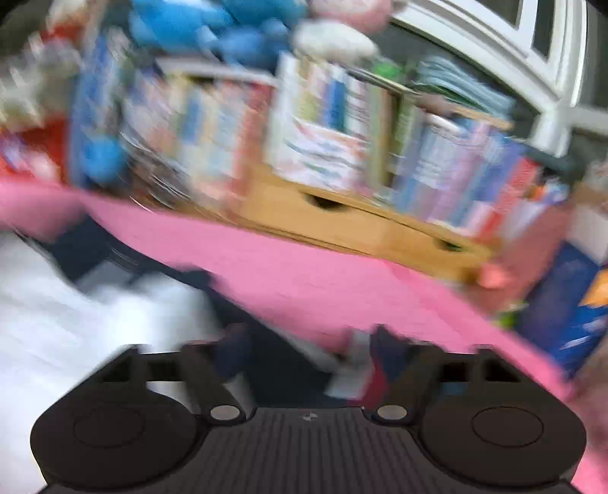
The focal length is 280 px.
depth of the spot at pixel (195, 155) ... 16.8 inches
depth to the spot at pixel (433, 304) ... 15.4 inches
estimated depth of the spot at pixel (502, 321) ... 14.6 inches
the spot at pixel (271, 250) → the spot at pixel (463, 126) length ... 15.0 inches
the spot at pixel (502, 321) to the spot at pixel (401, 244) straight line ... 8.6 inches
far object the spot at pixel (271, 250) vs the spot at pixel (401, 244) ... the spot at pixel (401, 244)
